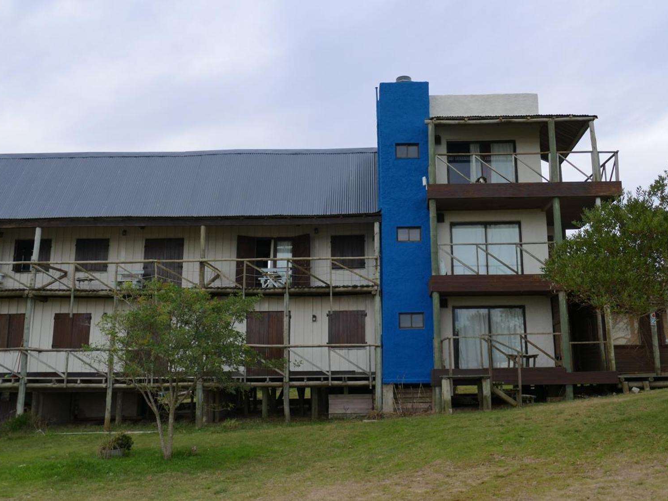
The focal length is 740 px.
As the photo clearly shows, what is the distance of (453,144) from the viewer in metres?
25.5

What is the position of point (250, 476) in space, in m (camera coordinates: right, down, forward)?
(-1.68, 4.59, 15.12)

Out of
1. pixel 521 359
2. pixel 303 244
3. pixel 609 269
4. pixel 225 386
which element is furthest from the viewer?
pixel 303 244

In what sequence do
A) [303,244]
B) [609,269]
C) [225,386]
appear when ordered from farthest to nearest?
[303,244] → [225,386] → [609,269]

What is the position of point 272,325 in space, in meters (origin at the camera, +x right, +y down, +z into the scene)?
(-2.07, 2.55, 25.14)

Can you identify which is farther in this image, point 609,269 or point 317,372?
point 317,372

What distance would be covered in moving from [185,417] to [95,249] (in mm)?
6870

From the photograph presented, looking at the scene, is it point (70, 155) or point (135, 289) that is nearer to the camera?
point (135, 289)

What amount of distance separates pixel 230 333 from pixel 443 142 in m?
11.9

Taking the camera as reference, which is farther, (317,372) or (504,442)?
(317,372)

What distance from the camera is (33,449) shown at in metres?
20.1

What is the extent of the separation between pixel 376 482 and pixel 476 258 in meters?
11.6

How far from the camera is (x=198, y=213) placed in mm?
25566

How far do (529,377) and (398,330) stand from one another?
14.5ft

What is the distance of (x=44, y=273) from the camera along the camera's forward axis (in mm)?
25955

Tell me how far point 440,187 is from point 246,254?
24.1 feet

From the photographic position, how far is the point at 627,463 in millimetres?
12862

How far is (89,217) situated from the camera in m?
25.7

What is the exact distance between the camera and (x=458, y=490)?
1231 centimetres

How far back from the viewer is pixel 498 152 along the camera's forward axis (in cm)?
2523

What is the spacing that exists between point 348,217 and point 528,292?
6448mm

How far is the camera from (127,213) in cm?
2583

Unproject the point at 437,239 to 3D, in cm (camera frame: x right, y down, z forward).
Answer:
(329, -34, 2346)
